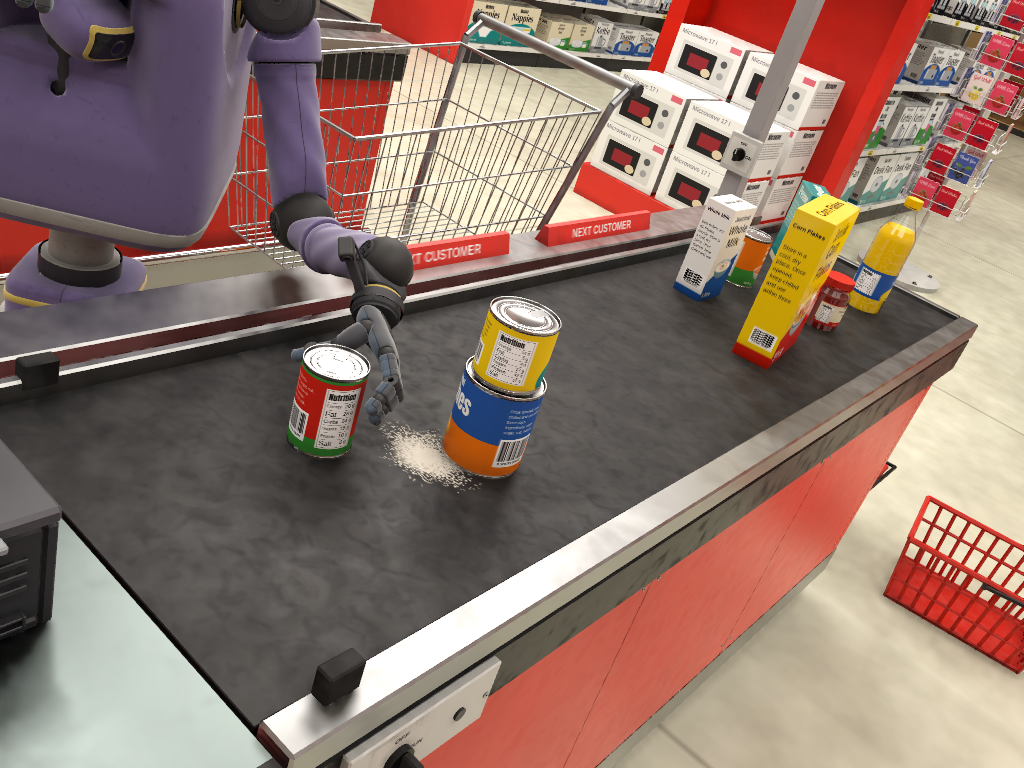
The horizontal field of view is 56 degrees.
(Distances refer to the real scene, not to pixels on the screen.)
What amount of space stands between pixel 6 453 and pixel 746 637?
181.1 centimetres

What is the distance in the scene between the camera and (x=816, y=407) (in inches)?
62.33

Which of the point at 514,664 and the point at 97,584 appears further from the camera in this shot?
the point at 514,664

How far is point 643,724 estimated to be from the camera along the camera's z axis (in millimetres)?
1834

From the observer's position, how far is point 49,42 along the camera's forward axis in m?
1.272

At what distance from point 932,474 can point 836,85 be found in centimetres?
230.8

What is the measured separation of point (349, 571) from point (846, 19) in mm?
4878

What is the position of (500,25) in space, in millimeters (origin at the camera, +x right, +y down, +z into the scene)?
(-33, -1038, 2769)

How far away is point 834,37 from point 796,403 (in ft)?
13.292

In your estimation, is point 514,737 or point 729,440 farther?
point 729,440

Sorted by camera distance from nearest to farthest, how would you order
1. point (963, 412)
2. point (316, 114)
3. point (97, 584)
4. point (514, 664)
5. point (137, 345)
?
point (97, 584) < point (514, 664) < point (137, 345) < point (316, 114) < point (963, 412)

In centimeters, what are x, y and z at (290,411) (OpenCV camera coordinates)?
(-26.8, 3.3, 115.7)

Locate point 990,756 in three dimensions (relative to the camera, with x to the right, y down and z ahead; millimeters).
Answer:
(1143, 890, 2283)

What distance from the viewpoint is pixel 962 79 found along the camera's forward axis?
5124 mm

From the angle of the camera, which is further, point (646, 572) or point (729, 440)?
point (729, 440)

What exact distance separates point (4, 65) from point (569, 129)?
539.3cm

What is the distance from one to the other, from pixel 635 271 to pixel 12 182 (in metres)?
1.114

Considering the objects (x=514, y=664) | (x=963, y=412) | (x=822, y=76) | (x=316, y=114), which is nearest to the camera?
(x=514, y=664)

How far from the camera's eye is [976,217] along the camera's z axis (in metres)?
7.840

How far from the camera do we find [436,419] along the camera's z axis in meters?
1.236

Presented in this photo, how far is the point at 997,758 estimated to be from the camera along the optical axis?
2284mm

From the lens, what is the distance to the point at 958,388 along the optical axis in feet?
14.238

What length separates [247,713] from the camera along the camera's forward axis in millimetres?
776
